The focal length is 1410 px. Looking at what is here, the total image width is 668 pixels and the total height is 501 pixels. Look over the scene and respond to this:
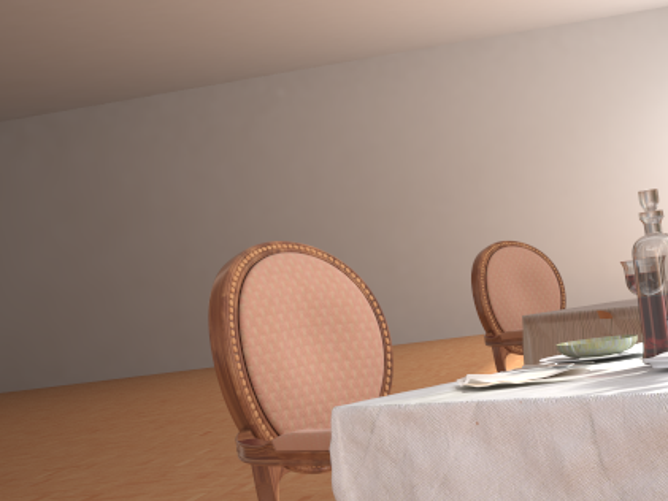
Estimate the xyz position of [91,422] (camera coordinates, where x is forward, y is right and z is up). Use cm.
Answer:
(1196, -207, -147)

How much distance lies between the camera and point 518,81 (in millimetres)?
19126

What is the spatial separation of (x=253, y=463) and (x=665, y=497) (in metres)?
0.88

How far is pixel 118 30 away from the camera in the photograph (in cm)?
1545

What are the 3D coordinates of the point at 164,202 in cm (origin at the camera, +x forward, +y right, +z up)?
(2025, -245, 70)

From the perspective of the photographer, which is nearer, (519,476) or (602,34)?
(519,476)

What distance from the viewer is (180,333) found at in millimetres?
20202

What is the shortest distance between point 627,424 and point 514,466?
175 millimetres

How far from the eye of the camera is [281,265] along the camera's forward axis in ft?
8.10

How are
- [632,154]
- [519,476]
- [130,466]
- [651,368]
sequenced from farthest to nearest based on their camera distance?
[632,154] > [130,466] > [651,368] > [519,476]

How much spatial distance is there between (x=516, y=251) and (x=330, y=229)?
14664 mm

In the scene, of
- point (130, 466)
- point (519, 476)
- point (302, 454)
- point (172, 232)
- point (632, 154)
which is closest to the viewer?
point (519, 476)

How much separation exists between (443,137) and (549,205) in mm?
1723

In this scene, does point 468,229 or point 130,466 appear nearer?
point 130,466

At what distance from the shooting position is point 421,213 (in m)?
19.4

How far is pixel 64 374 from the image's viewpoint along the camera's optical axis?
2060 cm

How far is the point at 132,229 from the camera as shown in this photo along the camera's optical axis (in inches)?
802

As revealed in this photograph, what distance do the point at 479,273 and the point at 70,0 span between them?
965 centimetres

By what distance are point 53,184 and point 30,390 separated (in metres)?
3.04

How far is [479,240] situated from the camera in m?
19.2

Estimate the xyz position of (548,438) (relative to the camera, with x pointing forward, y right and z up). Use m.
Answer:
(1.58, 0.24, -0.21)

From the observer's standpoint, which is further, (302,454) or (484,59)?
(484,59)

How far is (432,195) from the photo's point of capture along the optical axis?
1939 centimetres
